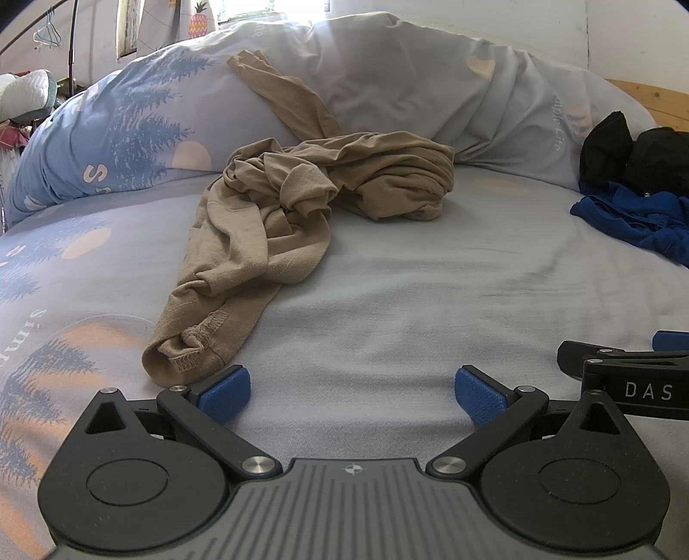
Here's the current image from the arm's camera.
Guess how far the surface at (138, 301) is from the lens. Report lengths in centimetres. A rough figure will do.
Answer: Maybe 19 centimetres.
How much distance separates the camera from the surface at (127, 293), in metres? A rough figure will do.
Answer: 0.20 metres or so.
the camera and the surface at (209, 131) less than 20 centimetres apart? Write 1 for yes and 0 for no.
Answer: 0
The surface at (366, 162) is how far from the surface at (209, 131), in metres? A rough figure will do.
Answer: Roughly 0.30 metres in a straight line.
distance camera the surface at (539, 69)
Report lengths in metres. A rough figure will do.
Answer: About 0.50 metres.
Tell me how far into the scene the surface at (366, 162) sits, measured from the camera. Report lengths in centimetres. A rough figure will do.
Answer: Depth: 29 centimetres.
